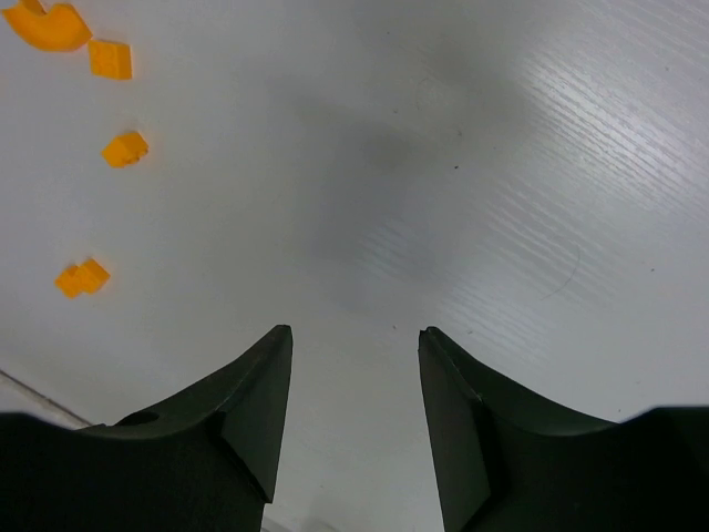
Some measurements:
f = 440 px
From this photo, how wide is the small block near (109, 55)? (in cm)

Around 1.9 cm.

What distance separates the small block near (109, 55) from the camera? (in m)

Around 0.209 m.

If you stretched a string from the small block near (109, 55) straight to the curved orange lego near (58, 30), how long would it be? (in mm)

Around 31 mm.

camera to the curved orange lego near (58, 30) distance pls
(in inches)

Around 8.4 in.

